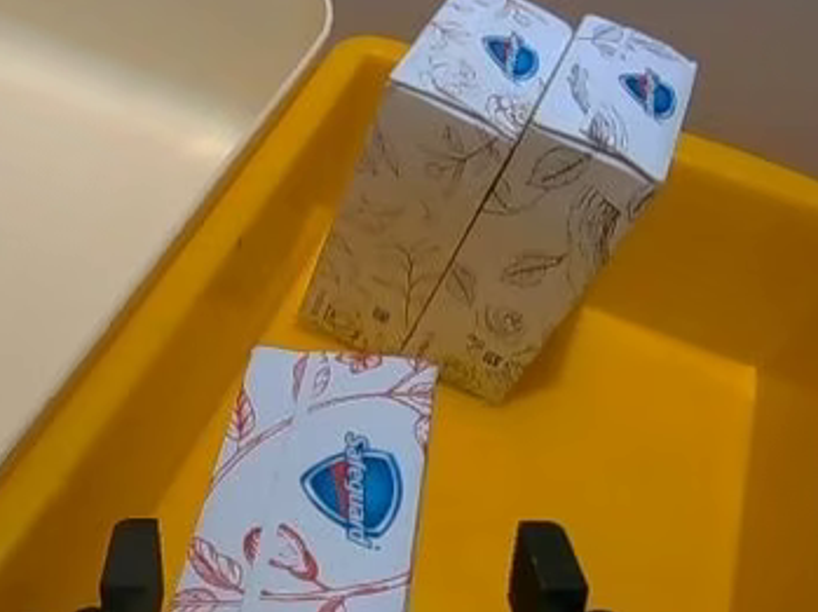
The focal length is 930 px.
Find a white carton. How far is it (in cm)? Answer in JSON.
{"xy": [589, 167], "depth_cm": 22.0}
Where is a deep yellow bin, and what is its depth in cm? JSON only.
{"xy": [713, 427], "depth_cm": 29.8}
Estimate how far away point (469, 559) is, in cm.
26.1
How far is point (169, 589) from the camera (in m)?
0.24
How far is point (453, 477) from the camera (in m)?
0.28
